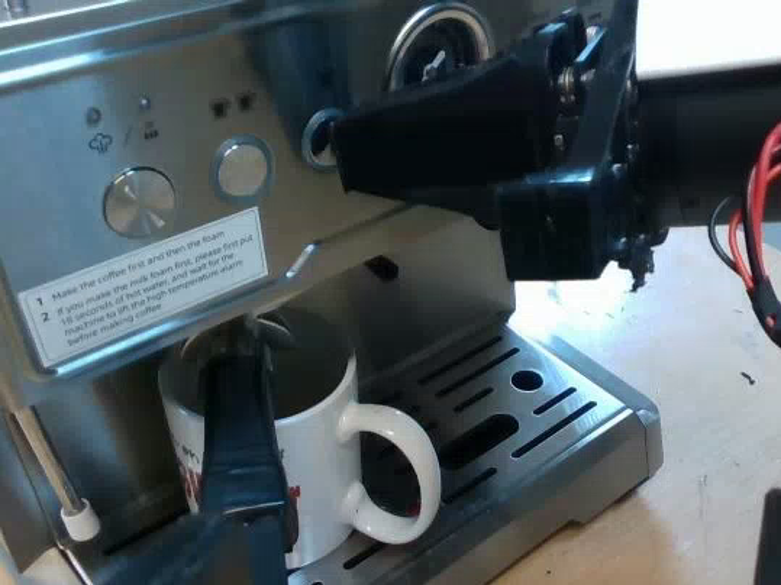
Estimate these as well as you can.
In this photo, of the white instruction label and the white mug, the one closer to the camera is the white instruction label.
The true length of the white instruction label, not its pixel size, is 6.8 cm.
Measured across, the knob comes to 1.8 cm.
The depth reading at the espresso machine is 21.9 cm.
